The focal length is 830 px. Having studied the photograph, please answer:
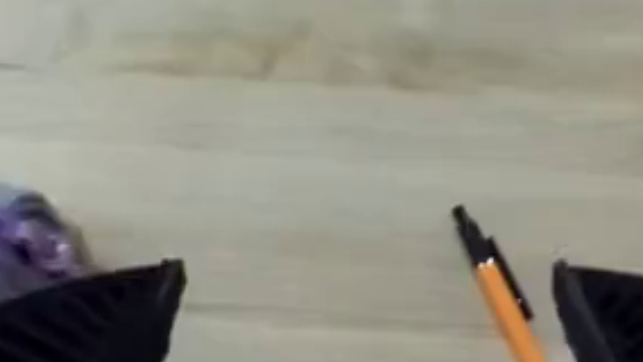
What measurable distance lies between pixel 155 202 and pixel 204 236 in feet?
0.109

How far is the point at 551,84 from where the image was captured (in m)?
0.445

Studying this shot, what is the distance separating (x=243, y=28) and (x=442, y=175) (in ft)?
0.478

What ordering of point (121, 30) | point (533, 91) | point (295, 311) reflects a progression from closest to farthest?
1. point (295, 311)
2. point (533, 91)
3. point (121, 30)

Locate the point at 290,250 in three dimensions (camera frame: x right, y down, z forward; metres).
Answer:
(-0.015, 0.034, 0.406)

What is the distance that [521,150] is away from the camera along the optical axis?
1.398 feet

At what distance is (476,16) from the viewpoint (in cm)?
47.1

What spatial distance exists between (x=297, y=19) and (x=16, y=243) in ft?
0.693

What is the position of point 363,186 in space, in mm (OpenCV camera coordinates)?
(22, 3, 421)

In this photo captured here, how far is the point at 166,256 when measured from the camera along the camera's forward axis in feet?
1.339

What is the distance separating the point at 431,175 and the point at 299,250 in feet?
0.255

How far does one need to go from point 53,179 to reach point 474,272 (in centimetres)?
21.9

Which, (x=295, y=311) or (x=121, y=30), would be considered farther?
(x=121, y=30)

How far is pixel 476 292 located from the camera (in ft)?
1.277

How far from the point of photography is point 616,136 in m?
0.427

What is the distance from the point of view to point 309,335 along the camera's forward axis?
38.5cm

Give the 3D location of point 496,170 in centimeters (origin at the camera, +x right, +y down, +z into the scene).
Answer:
(9.0, -0.5, 42.1)

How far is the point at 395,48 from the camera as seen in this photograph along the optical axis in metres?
0.463

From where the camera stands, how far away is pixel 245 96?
45.2 cm

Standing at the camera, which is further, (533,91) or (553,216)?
(533,91)

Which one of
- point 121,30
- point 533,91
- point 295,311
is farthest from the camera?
point 121,30

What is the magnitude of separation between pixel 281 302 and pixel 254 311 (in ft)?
0.044
